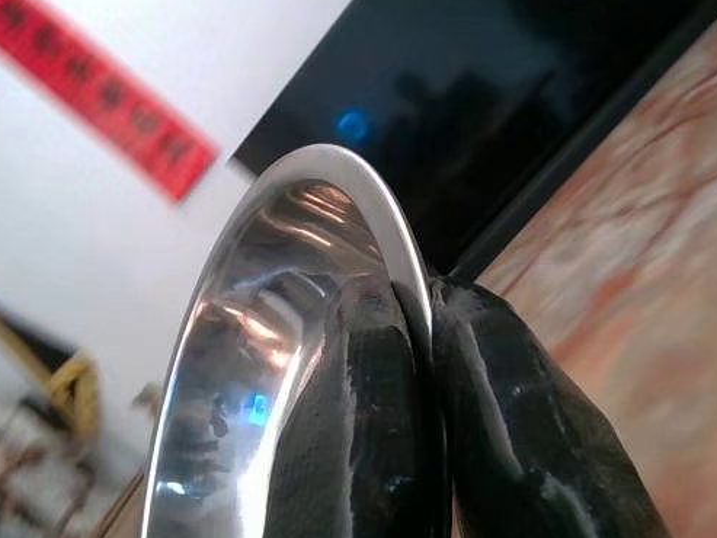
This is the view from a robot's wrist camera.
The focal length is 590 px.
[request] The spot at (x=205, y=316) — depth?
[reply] The spot at (x=205, y=316) sits about 7.9 in away.
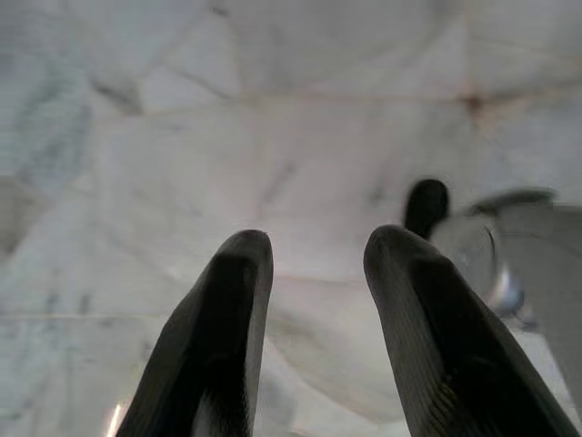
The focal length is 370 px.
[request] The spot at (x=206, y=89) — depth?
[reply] The spot at (x=206, y=89) sits about 28.2 in away.
